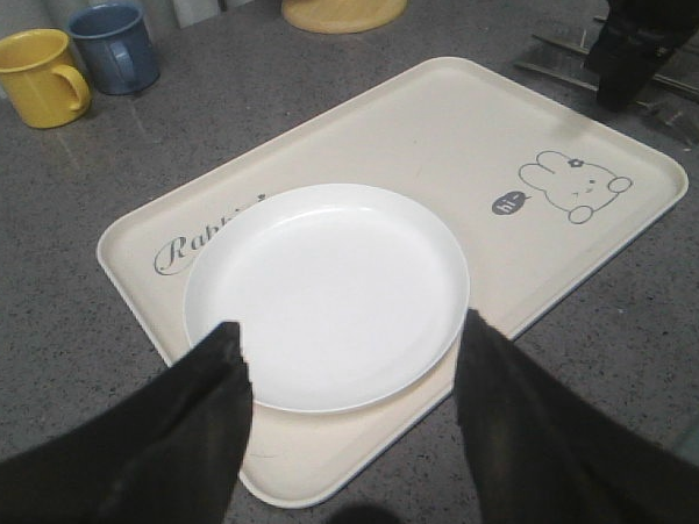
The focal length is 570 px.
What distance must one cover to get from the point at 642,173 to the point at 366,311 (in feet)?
0.79

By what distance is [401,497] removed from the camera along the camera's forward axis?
0.30 metres

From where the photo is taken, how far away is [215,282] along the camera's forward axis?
0.39 m

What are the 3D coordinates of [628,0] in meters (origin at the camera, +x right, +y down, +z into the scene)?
(0.202, -0.189, 0.404)

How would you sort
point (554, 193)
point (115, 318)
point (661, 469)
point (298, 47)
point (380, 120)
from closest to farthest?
point (661, 469) → point (115, 318) → point (554, 193) → point (380, 120) → point (298, 47)

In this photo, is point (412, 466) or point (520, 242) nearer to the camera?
point (412, 466)

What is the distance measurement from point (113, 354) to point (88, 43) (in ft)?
1.05

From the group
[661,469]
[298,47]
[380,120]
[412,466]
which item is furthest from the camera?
[298,47]

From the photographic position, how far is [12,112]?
57.7 cm

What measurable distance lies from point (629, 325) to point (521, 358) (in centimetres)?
28.7

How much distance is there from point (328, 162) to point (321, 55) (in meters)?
0.18

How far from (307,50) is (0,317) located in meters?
0.39

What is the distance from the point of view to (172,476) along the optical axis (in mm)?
79

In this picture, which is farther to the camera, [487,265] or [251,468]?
[487,265]

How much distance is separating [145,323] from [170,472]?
0.31 metres

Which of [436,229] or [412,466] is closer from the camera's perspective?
[412,466]

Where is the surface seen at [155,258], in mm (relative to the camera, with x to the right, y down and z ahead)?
(-141, -3, 420)

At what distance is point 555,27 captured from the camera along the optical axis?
0.59 metres

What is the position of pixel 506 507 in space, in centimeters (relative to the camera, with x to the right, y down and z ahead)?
(2.5, 3.8, 9.2)

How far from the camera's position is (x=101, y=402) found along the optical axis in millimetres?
349

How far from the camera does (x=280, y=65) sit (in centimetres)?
59.2

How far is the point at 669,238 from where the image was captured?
389 mm

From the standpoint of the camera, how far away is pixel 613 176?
16.95 inches
